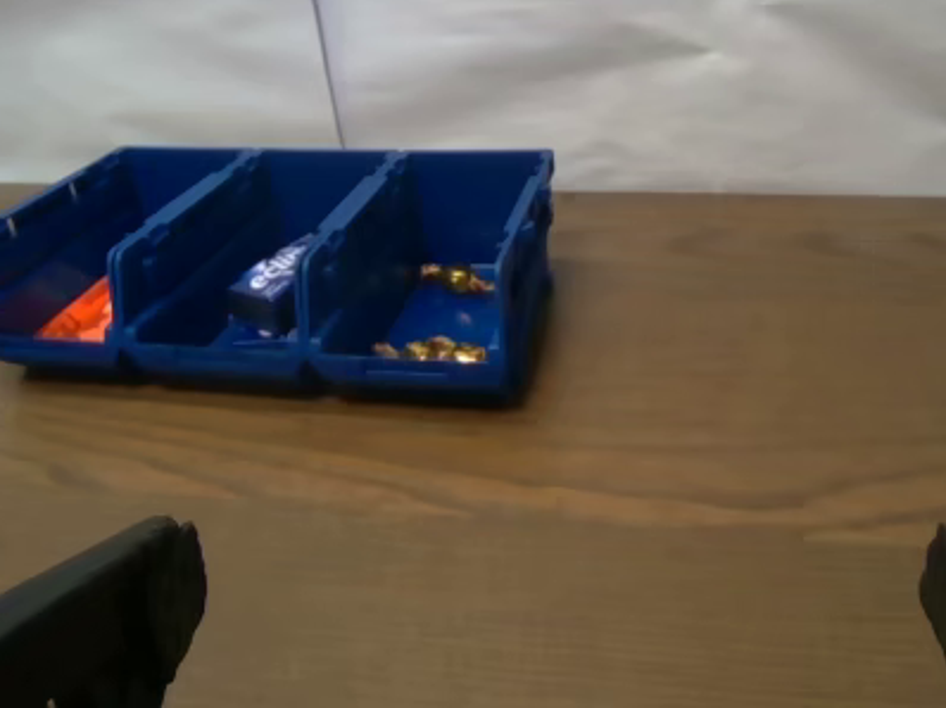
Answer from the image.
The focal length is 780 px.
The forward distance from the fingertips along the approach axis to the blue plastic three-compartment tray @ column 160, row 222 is 11.6 in.
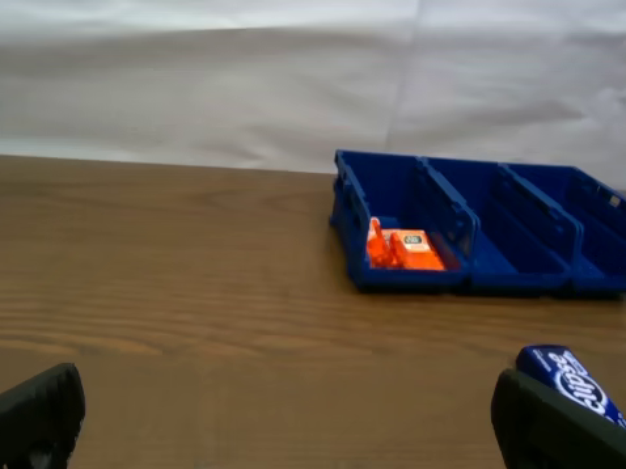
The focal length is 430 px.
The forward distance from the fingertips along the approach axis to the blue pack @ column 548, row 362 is 6.9 in.
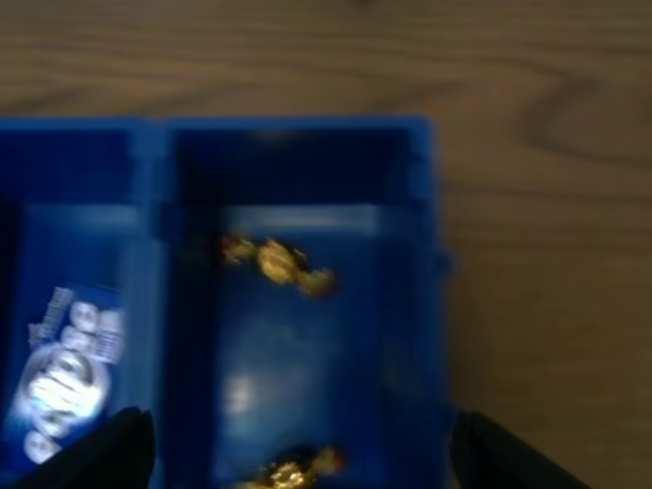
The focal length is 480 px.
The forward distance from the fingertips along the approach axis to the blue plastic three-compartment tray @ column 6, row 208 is 5.6 in.
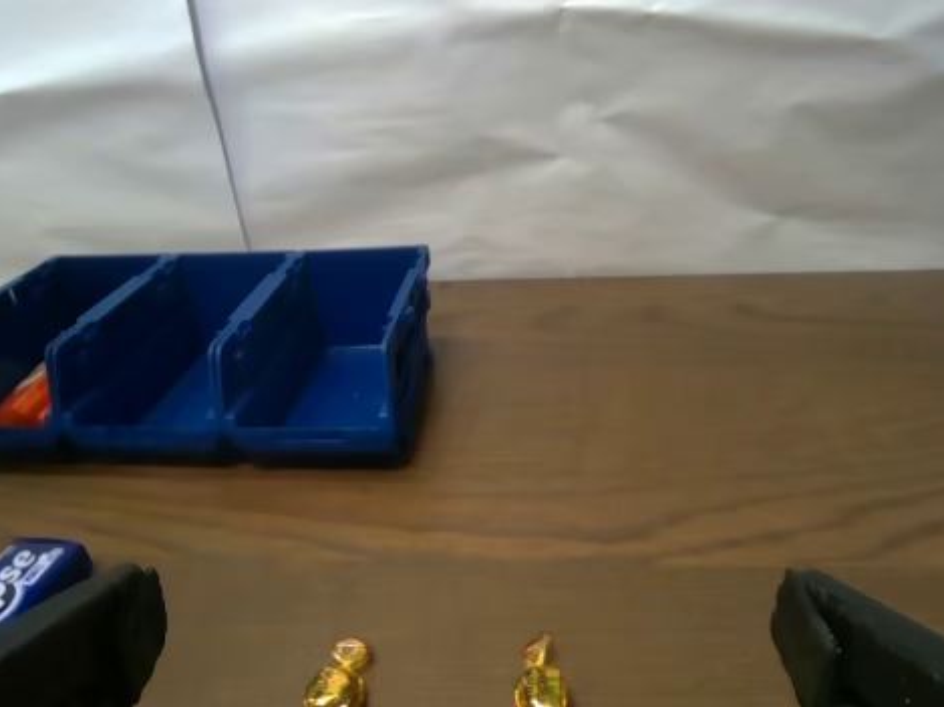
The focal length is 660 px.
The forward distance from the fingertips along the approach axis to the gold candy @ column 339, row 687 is 3.6 in.
